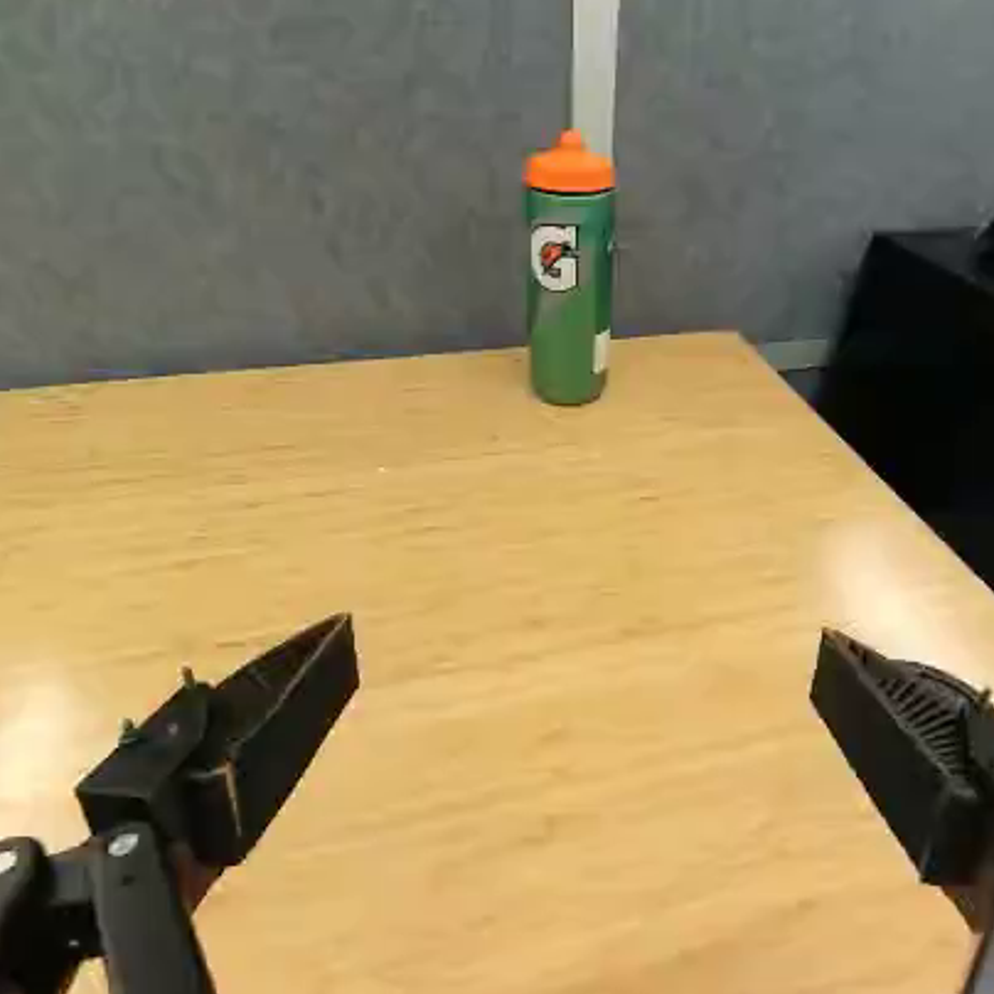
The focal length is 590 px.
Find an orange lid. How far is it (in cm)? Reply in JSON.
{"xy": [569, 168], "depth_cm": 44.5}
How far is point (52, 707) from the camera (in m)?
0.324
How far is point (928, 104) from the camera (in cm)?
62.6
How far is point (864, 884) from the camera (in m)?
0.265
